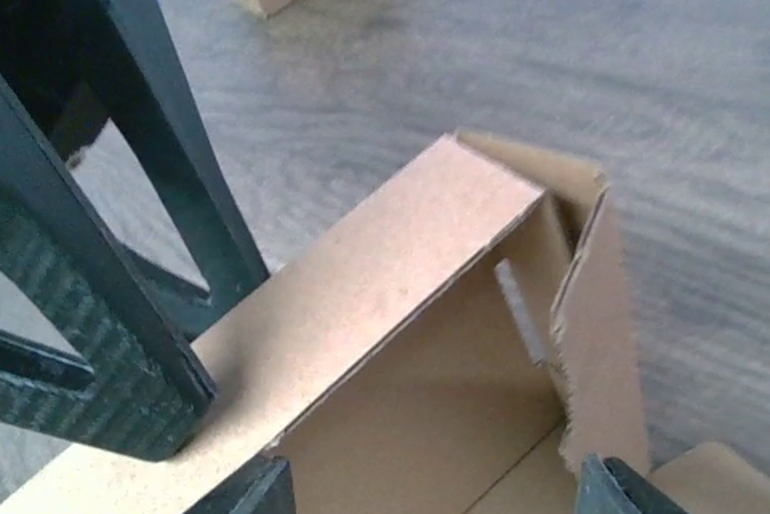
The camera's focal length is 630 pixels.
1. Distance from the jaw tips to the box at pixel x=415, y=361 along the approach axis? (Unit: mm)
Roughly 52 mm.
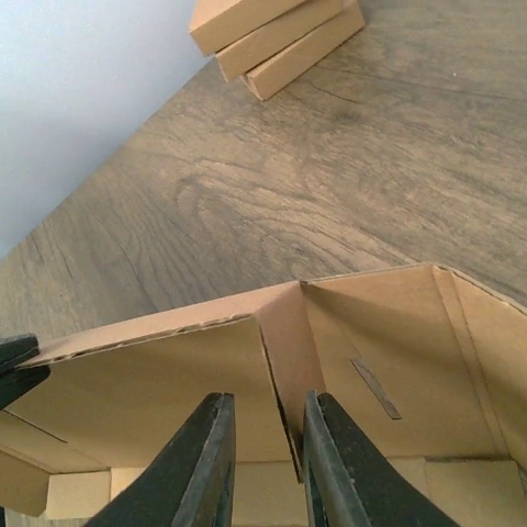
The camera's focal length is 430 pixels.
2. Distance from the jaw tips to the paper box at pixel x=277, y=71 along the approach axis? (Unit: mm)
Roughly 427 mm.
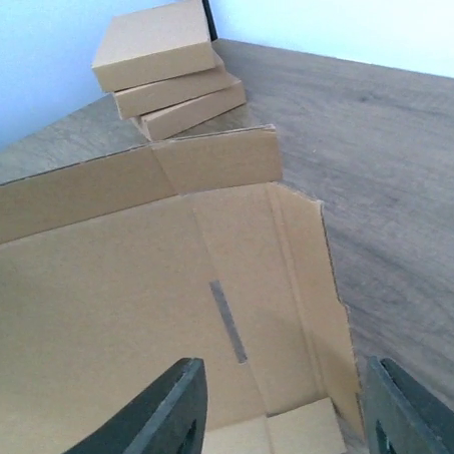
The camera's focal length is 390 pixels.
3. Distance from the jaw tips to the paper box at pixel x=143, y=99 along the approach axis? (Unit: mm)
Roughly 406 mm.
